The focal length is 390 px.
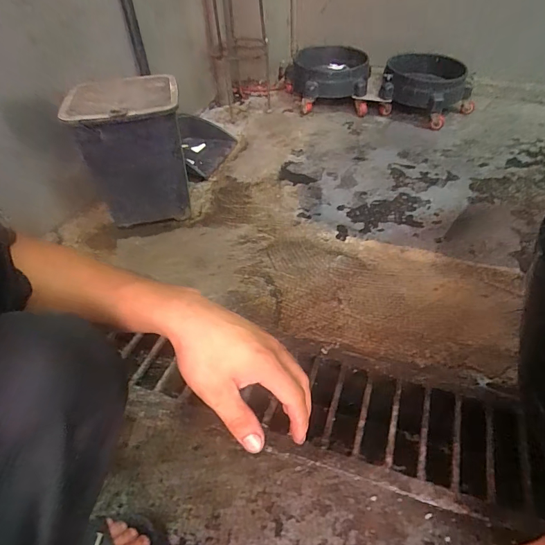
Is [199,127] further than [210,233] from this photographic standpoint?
Yes

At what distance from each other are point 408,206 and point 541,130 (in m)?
0.694

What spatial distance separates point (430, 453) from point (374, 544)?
1.040ft

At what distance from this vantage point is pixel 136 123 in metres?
0.824

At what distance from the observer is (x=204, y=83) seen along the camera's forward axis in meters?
1.428

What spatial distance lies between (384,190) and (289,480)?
31.32 inches

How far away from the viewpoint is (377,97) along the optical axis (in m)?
1.416

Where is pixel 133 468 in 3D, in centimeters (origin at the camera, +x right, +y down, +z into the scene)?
(-20.9, 29.5, 62.9)

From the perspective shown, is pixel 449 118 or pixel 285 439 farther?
pixel 449 118

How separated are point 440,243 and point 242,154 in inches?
26.57

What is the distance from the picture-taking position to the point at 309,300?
83.3 centimetres

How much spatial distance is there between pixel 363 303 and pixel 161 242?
1.678 ft

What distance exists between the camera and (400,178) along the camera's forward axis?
1131 mm

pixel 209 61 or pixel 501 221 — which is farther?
pixel 209 61

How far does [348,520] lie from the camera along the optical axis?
564 mm

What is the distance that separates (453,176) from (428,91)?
40.0cm

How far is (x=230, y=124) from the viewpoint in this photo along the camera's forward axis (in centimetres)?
142.6

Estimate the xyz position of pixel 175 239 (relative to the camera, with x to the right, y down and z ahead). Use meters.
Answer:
(-0.239, -0.085, 0.992)

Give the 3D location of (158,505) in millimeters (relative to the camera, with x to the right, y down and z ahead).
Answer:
(-160, 330, 593)

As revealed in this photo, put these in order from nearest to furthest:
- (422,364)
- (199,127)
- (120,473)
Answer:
1. (120,473)
2. (422,364)
3. (199,127)

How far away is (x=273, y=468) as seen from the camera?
0.616 meters

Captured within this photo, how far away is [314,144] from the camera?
1.323 m

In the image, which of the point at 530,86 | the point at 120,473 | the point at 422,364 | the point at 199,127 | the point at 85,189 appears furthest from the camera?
the point at 530,86
